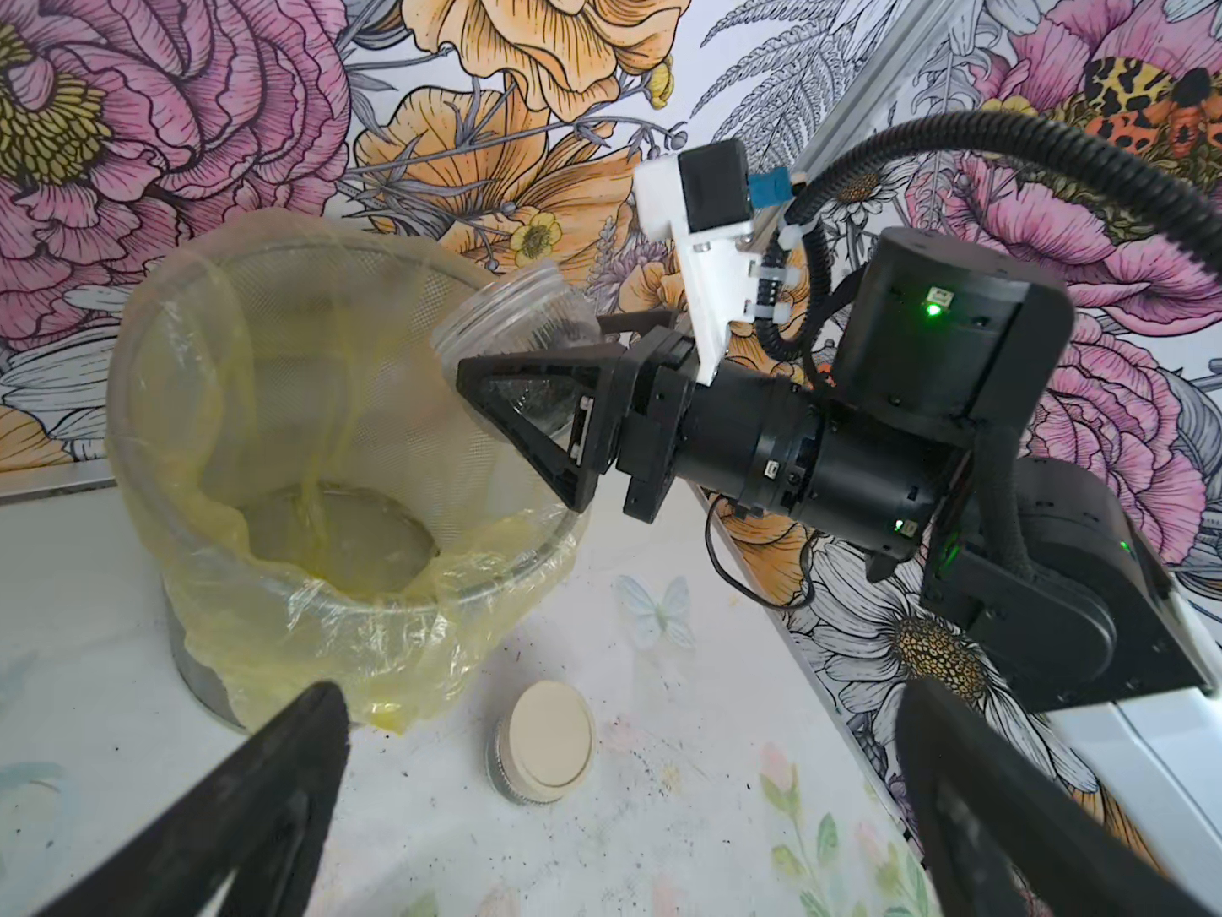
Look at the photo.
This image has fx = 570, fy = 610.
Could you tell me the width of the tan lid at (543, 739)? No need to be exact. Tell me briefly.
=> Close to 75 mm.
